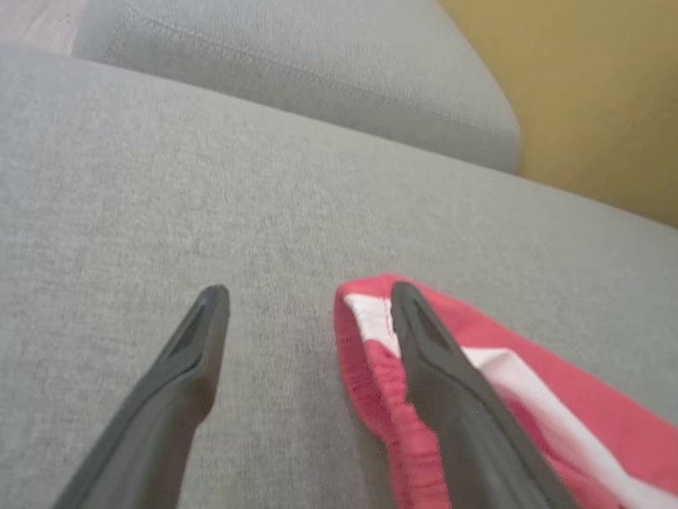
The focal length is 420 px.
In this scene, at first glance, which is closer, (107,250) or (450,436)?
(450,436)

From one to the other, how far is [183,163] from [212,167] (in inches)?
0.59

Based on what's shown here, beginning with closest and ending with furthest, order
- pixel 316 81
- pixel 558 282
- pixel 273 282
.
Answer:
pixel 273 282 → pixel 558 282 → pixel 316 81

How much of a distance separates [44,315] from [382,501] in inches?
5.16

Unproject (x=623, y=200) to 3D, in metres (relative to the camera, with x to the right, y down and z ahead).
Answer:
(0.396, -0.075, 0.610)

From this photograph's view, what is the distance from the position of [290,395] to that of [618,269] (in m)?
0.295

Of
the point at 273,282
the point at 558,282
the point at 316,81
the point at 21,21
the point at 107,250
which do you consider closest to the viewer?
the point at 107,250

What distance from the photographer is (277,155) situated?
0.253m

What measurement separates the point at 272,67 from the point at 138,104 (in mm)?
222

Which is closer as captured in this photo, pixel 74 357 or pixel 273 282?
pixel 74 357

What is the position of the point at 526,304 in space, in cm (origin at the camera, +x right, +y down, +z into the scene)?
(10.7, 2.9, 24.8)

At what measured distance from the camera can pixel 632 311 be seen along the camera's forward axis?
298mm

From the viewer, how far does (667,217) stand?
66.3 centimetres

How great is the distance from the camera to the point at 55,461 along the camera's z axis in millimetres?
110

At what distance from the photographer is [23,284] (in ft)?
0.449

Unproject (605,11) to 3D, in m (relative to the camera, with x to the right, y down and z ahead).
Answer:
(0.350, -0.320, 0.569)

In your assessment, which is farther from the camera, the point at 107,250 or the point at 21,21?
the point at 21,21

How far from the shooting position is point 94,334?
136mm

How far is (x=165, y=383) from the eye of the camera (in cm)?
7.3

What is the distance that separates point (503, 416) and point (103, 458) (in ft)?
0.207

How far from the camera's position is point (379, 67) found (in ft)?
1.583

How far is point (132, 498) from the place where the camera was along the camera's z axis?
5.4 centimetres

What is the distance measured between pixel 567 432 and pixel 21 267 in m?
0.195
